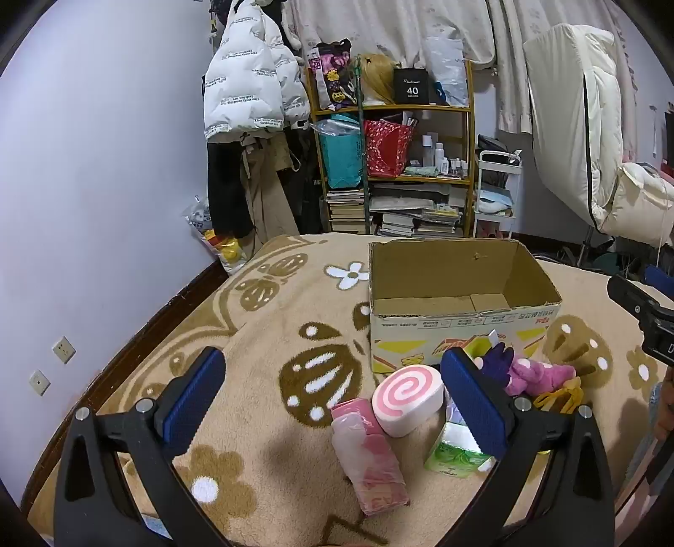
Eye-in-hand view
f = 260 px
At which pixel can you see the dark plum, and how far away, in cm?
I don't see the dark plum anywhere in the frame.
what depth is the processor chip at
I don't see any processor chip in this image.
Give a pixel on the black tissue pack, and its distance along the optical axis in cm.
The camera can't see the black tissue pack from here.
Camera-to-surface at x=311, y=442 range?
approximately 24.7 centimeters
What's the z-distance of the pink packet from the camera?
approximately 21.0 centimeters
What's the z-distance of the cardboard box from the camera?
approximately 24.8 centimeters
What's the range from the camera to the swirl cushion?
approximately 22.9 centimeters
